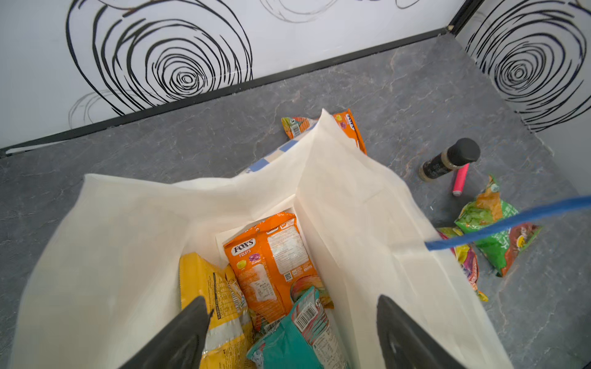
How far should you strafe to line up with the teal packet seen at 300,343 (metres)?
It comes to 0.012 metres right.

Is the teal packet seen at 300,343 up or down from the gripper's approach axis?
The gripper should go down.

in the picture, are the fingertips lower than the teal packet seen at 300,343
No.

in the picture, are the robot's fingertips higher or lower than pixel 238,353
The robot's fingertips are higher in the picture.

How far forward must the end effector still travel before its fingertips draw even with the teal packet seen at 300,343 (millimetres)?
Around 98 millimetres forward.

